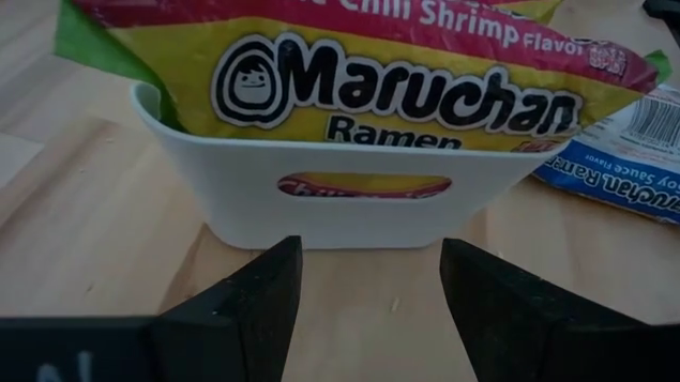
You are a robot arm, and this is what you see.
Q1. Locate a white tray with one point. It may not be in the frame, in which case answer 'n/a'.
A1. column 350, row 207

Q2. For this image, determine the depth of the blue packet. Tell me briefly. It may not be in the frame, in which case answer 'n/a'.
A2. It's roughly 19.5 cm from the lens.

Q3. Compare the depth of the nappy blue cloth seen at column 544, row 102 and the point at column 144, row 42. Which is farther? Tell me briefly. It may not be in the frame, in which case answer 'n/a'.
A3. n/a

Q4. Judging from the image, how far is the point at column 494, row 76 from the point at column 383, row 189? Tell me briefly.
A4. Just about 4.8 cm.

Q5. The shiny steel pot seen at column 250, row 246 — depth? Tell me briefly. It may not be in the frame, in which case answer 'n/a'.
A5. n/a

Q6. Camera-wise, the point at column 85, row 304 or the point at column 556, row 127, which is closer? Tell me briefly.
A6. It's the point at column 556, row 127.

